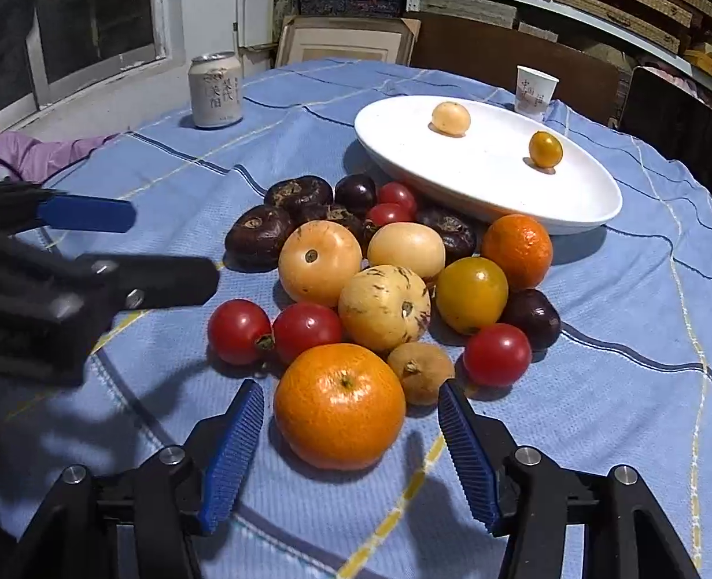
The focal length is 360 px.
Question: What distance separates the point at (257, 26) from the camera?
Answer: 127.4 cm

Question: Do you think the big orange at (339, 406) or the white plate at (569, 202) is closer to the camera?
Answer: the big orange

Question: Give the depth of the point at (613, 123) relative to the camera.
Answer: 98.9 cm

